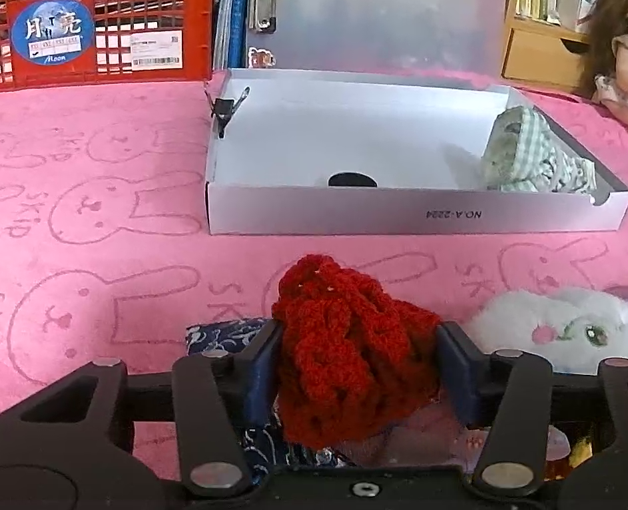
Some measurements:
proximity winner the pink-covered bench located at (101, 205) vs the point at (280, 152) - the pink-covered bench located at (101, 205)
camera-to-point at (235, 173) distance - 34.9 cm
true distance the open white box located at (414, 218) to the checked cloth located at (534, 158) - 8.8 cm
